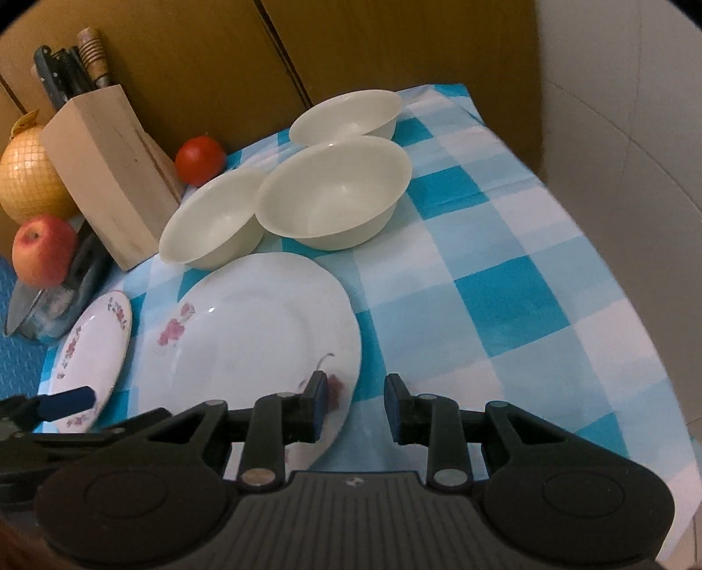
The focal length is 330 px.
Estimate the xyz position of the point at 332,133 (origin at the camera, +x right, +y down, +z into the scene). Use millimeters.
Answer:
(-23, -187, 319)

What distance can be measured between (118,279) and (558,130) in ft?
2.215

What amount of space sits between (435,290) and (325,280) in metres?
0.072

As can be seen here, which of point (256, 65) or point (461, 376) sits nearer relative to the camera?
point (461, 376)

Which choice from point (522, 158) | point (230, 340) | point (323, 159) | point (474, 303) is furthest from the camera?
point (522, 158)

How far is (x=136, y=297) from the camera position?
0.304 meters

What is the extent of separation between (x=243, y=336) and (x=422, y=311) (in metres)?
0.127

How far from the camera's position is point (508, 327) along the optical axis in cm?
17.9

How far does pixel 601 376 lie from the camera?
144 mm

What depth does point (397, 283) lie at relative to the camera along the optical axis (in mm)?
217

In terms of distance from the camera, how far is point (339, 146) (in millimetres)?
249

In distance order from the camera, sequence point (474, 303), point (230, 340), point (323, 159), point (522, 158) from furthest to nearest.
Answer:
point (522, 158) → point (323, 159) → point (230, 340) → point (474, 303)

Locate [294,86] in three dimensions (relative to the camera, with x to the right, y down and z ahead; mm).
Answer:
(-78, -289, 357)

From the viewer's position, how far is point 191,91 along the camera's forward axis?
0.323 metres

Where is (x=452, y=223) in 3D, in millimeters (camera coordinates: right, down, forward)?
(73, -61, 230)

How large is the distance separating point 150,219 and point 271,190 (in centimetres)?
18.2

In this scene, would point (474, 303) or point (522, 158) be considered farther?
point (522, 158)

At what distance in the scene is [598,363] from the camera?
149 millimetres

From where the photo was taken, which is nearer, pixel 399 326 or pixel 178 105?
pixel 399 326

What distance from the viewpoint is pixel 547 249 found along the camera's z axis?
19.6 centimetres

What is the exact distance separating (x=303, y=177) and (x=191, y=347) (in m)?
0.162

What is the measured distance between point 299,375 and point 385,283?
82 millimetres

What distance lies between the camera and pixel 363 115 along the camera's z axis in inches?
12.14
